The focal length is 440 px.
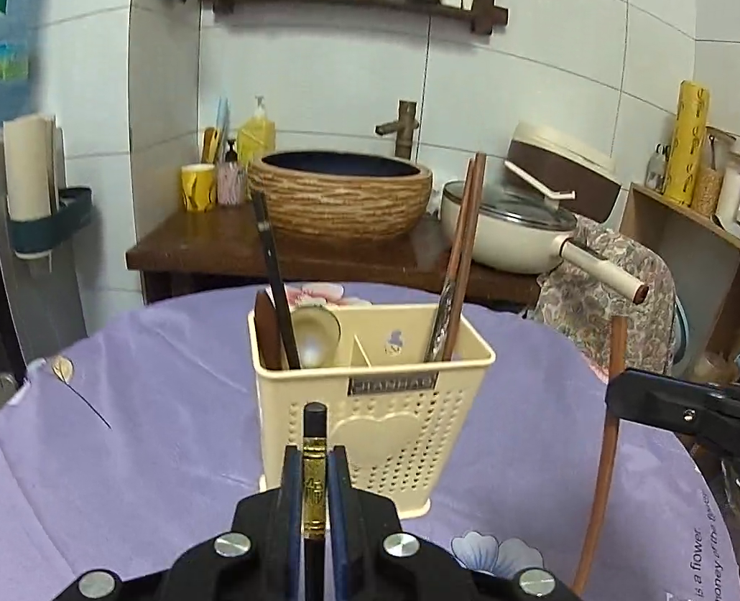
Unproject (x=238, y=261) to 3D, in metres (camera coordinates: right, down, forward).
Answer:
(-0.231, -0.071, 0.755)

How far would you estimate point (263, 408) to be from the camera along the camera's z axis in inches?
9.14

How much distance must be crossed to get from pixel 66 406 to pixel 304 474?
37.8cm

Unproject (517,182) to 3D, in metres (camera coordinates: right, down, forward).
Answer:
(0.372, -0.299, 1.038)

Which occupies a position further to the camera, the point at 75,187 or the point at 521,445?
the point at 75,187

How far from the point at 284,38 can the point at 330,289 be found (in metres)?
0.752

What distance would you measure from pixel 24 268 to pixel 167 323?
383 millimetres

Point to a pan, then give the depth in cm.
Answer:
(514,233), 74.9 cm

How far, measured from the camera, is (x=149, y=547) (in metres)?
0.250

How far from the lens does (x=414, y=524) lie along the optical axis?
1.018 feet

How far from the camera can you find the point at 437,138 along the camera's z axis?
1.119 metres

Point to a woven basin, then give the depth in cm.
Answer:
(342, 197), 74.6 cm

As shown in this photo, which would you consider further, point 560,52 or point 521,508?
point 560,52

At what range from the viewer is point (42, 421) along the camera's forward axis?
0.325 m

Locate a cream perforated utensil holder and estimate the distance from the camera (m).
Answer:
(385, 426), 0.256 m

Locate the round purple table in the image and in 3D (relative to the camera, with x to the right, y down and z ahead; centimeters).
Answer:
(141, 455), at (-19.4, 13.1, 32.4)

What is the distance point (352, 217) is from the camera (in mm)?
772

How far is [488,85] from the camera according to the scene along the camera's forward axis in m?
1.055

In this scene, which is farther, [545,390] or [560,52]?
[560,52]

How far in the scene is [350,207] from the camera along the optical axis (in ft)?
2.485

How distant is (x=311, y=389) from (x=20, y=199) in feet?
2.031
